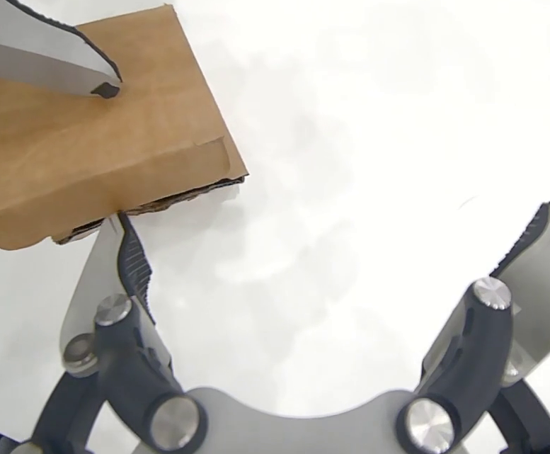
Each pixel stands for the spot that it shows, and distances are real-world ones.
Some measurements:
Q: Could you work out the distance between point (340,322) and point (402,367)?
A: About 70 millimeters.
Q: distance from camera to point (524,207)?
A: About 276 millimeters.
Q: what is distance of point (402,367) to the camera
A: About 272 millimeters.
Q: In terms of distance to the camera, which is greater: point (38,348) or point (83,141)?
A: Point (38,348).
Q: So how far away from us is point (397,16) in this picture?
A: About 236 millimeters.
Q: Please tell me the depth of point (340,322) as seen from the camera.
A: About 258 millimeters.
